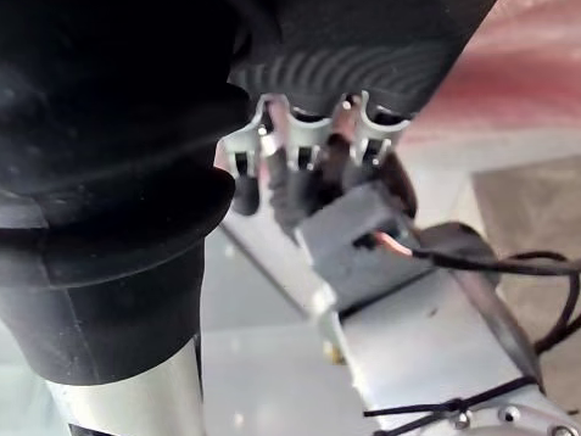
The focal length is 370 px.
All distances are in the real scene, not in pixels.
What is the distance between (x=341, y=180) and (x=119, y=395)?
136 millimetres

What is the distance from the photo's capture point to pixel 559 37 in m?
0.21

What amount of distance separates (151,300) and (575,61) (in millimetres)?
270

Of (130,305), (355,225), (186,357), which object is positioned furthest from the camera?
(355,225)

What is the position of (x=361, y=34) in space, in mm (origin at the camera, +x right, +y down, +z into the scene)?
(12, -32, 67)

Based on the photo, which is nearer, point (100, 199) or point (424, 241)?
point (100, 199)

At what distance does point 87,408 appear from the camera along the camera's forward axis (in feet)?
0.26

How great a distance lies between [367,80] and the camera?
8.1 cm

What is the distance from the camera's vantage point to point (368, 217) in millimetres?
179

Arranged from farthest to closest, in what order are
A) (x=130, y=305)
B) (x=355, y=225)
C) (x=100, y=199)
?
(x=355, y=225)
(x=130, y=305)
(x=100, y=199)

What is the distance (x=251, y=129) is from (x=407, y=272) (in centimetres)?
11.8

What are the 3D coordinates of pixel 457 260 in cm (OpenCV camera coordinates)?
(8.9, 2.2, 19.8)

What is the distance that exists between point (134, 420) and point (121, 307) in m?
0.04

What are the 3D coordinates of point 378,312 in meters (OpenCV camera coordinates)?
(0.049, 0.053, 0.204)

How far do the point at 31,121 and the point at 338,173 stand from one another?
15.4 centimetres

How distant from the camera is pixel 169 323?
3.22 inches

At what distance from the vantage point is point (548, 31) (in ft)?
0.67

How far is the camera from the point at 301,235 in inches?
7.41

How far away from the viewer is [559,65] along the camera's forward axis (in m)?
0.23

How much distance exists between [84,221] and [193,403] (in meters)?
0.08

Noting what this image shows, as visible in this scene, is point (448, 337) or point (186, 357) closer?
point (186, 357)

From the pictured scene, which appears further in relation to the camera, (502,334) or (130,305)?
(502,334)

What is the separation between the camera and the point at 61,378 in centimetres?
7.3
